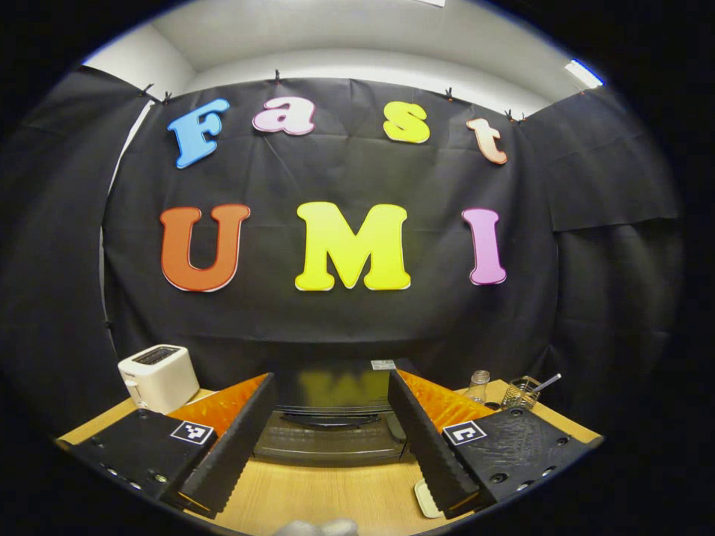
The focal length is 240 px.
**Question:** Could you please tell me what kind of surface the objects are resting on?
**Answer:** A light wooden tabletop.

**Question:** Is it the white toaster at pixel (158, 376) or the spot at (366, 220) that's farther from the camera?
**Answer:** spot at (366, 220)

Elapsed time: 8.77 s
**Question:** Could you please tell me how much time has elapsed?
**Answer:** 8.77 s

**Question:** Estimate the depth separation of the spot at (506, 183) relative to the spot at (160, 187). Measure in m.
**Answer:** 0.19

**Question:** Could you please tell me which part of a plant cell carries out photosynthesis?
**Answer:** Photosynthesis takes place in the chloroplasts.

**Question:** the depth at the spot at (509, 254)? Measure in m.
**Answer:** 0.75

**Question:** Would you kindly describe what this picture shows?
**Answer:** A wide-angle view past two black and orange gripper jaws shows a table with several objects on it, in front of a black curtain decorated with colourful letters.

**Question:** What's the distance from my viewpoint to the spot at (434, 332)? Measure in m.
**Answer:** 0.69

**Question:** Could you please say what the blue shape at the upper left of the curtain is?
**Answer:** It is a letter F.

